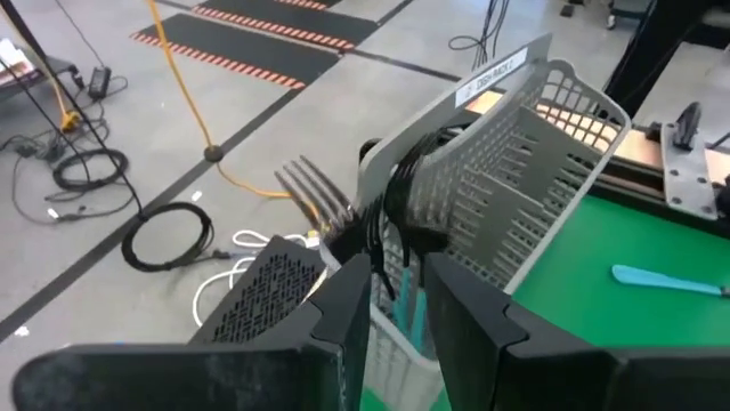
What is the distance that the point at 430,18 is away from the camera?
9.272ft

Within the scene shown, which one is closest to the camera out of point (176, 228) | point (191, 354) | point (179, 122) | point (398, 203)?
point (191, 354)

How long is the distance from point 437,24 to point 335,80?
1065mm

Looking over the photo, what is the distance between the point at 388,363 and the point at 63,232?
1743mm

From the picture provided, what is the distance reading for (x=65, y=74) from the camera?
215.2 centimetres

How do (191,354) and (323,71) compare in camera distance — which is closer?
(191,354)

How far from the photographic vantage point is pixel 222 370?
3.5cm

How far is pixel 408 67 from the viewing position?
2.340 m

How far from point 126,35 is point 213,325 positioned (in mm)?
2828

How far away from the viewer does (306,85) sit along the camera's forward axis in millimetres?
2200

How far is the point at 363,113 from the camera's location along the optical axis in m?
2.024

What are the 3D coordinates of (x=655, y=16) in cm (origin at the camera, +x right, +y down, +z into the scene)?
(58.9, -39.5, 75.0)

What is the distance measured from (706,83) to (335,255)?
302.2 centimetres

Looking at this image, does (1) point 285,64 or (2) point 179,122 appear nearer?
(2) point 179,122

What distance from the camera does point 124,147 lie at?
1819 millimetres

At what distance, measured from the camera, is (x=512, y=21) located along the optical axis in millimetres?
2809

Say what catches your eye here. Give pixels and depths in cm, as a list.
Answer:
- fork (314, 194): 21.1 cm

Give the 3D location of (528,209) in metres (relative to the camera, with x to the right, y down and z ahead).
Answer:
(0.129, 0.000, 0.297)
